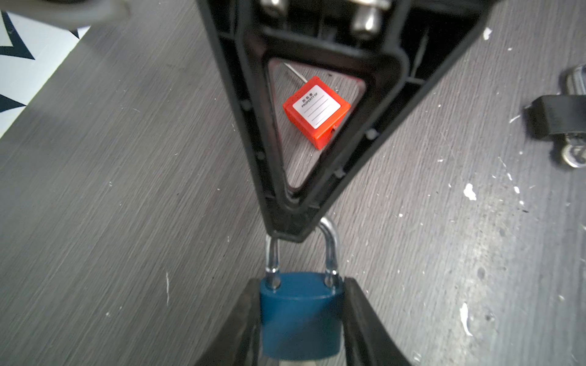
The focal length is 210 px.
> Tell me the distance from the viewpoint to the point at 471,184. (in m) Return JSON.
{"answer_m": 0.147}
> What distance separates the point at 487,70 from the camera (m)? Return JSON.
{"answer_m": 0.169}
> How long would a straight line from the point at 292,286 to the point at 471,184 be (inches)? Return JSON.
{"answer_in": 5.7}
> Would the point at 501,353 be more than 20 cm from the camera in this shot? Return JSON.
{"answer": false}
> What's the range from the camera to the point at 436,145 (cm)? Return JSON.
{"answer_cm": 16.0}
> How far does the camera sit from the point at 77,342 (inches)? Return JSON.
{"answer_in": 6.6}
